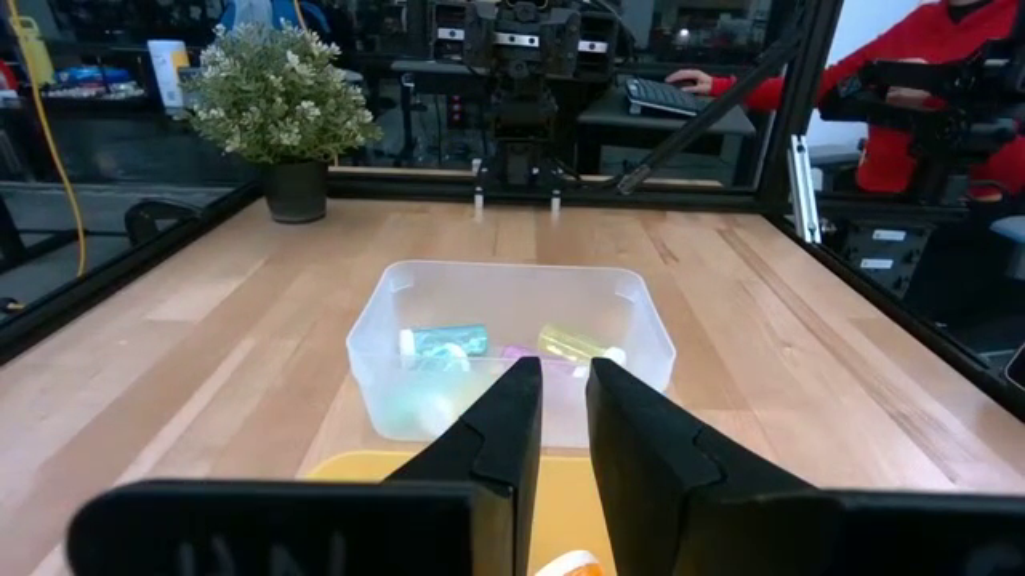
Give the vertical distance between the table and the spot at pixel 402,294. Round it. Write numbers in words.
five centimetres
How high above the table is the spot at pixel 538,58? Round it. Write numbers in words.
twenty centimetres
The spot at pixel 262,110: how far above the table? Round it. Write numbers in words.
fourteen centimetres
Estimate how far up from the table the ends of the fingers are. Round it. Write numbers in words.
sixteen centimetres
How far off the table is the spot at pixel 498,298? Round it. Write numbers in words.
four centimetres
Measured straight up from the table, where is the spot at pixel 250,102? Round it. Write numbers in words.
fifteen centimetres
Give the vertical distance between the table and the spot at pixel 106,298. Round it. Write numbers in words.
zero centimetres
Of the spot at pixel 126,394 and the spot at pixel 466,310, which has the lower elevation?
the spot at pixel 126,394
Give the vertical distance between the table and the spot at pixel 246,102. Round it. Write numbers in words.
fifteen centimetres
